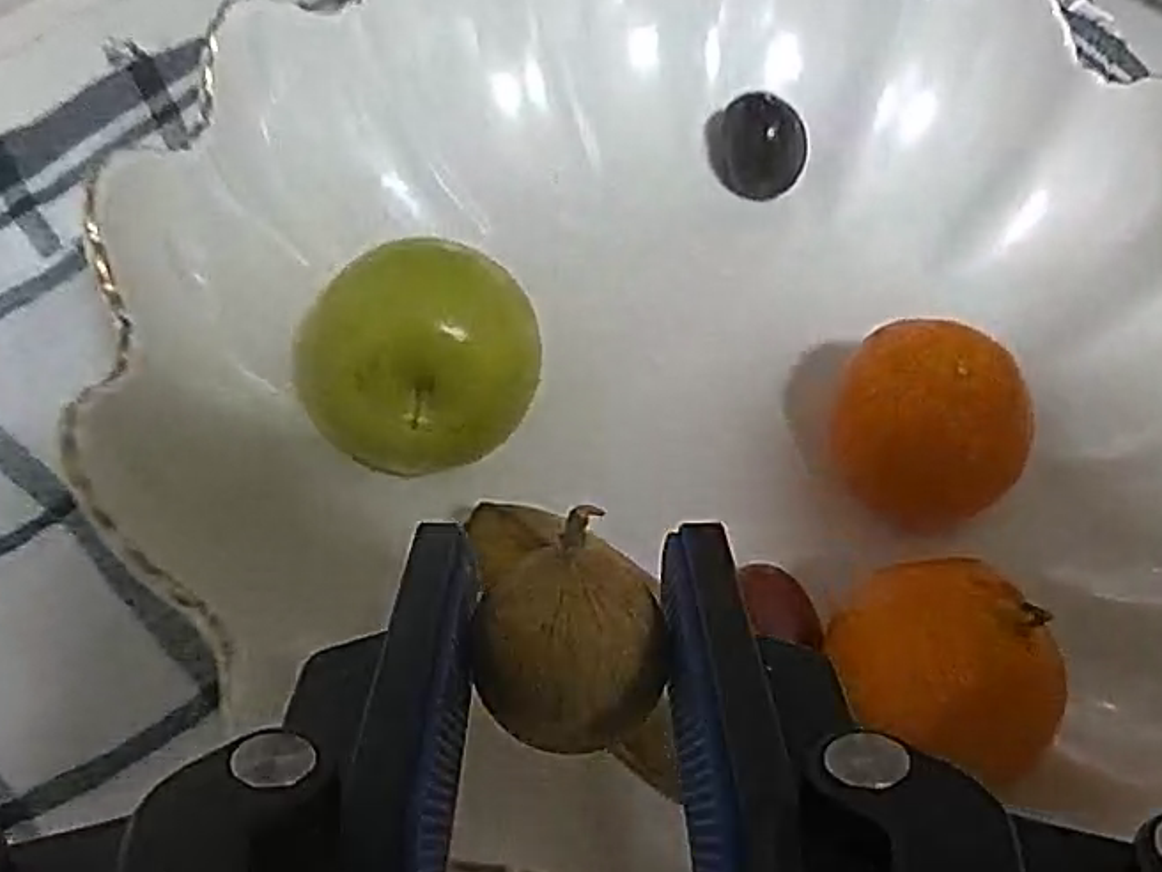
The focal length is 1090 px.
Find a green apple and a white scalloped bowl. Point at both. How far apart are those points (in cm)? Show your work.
Green apple: at (415, 381), depth ≈ 21.1 cm
White scalloped bowl: at (1111, 211), depth ≈ 28.0 cm
Gap across the image ≈ 18.7 cm
Depth gap = 28.0 − 21.1 = 6.9 cm
Distance = √(gap across the image² + depth gap²) = √(18.7² + 6.9²) = 19.9 cm
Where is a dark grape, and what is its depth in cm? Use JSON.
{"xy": [757, 147], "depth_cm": 29.9}
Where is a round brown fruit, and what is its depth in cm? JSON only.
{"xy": [573, 653], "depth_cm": 10.5}
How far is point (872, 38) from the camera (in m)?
0.312
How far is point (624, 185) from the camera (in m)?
0.304
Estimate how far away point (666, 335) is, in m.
0.273
